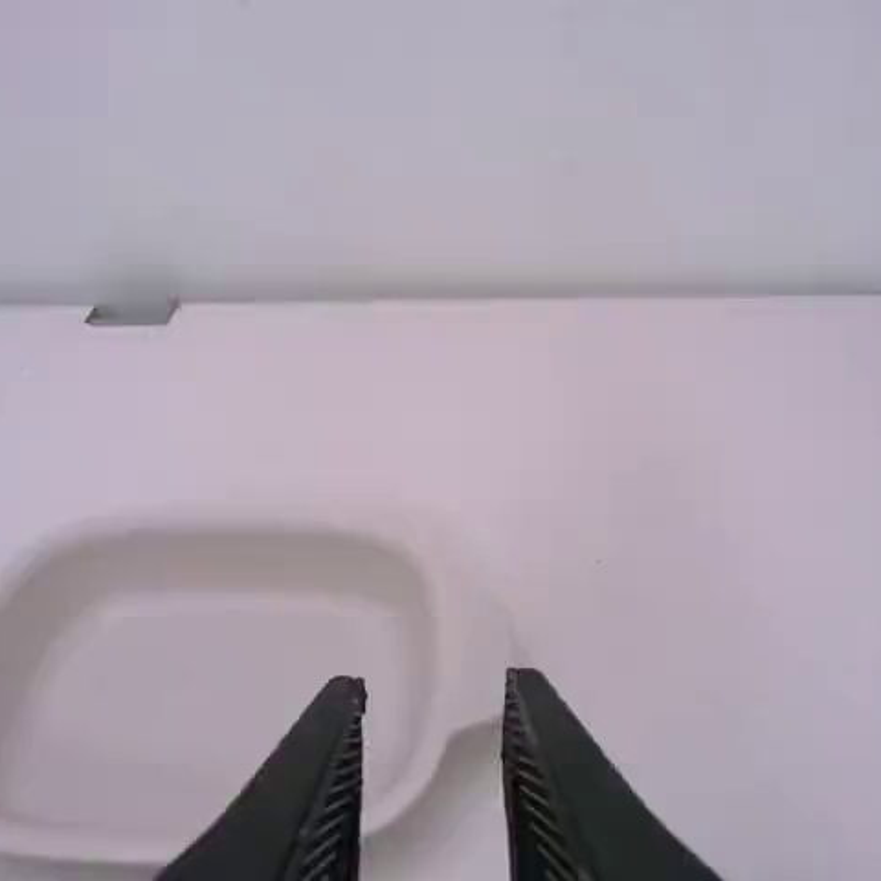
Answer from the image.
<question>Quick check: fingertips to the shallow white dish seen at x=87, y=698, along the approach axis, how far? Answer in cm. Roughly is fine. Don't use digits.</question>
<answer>fifteen centimetres</answer>
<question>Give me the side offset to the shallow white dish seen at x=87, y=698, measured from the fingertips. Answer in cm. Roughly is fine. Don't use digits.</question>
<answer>fifteen centimetres left</answer>
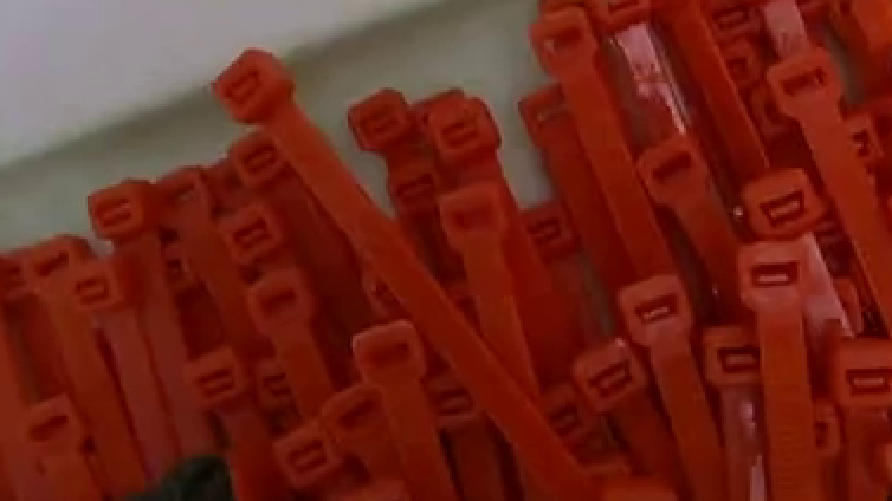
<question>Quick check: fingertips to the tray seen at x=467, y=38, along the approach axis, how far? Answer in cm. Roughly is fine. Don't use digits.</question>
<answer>seven centimetres</answer>
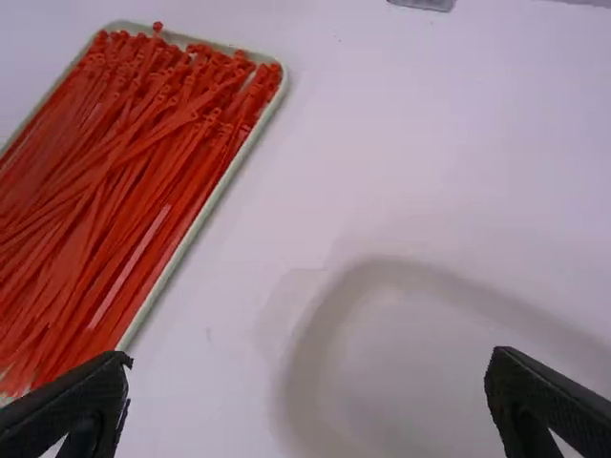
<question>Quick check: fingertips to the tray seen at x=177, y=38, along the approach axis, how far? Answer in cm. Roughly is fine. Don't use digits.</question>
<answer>thirty-eight centimetres</answer>
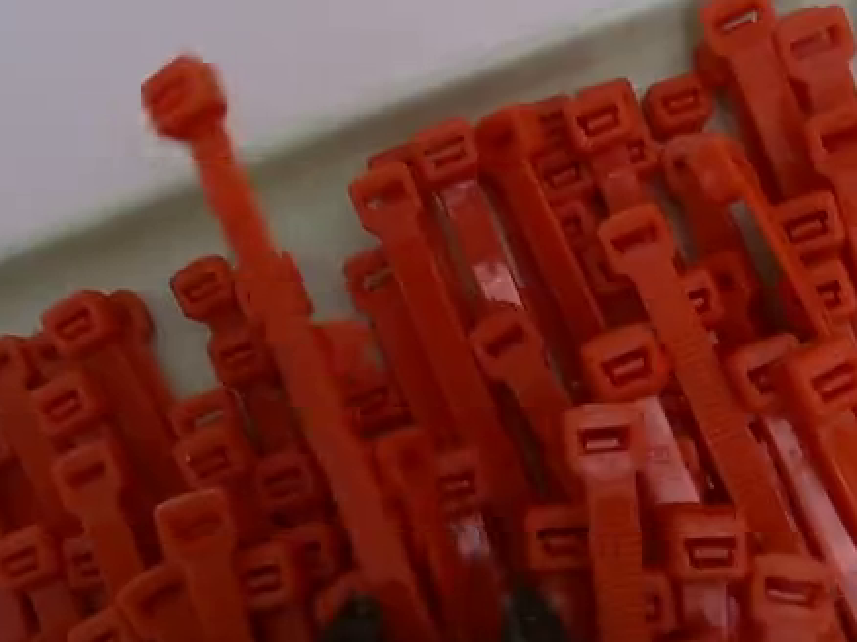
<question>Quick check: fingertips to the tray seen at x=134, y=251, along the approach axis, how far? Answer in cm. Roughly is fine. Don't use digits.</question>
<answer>five centimetres</answer>
